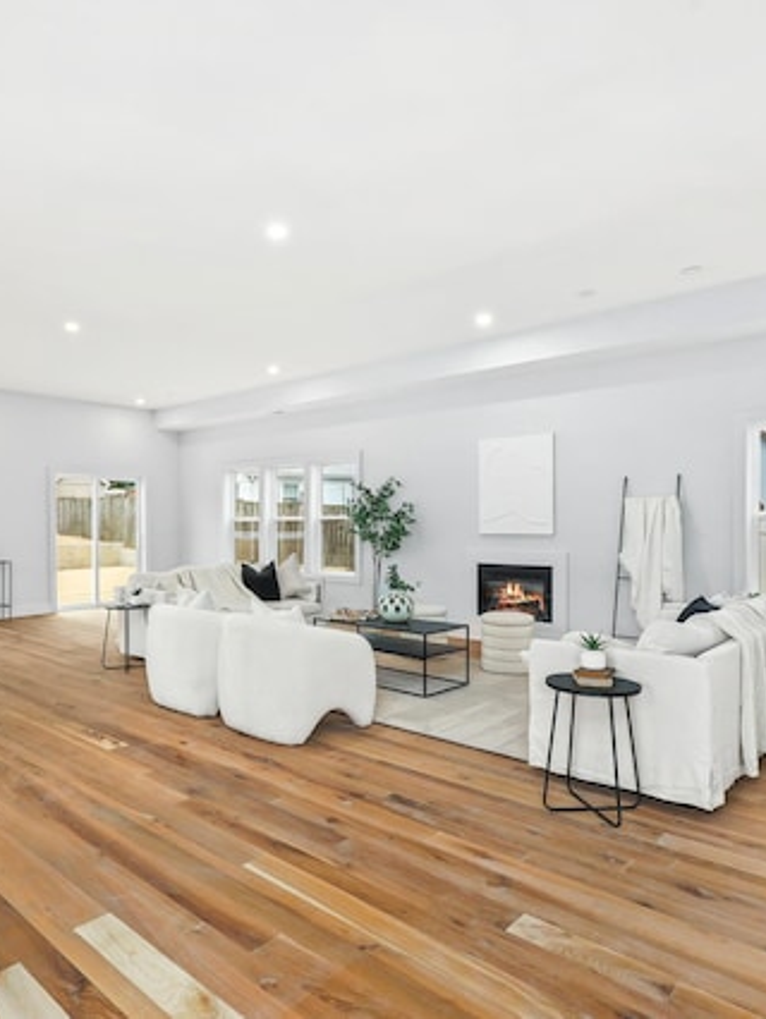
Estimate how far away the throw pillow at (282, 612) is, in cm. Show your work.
Edge pixels: (248, 610), (309, 621)
Physical size: about 37.9 cm
Apparent size = sqrt((309 - 248)^2 + (621 - 610)^2) = 62 px
Focal length: about 700 px
Depth = focal length * physical size / apparent size = 700 * 37.9 / 62 = 427.9 cm
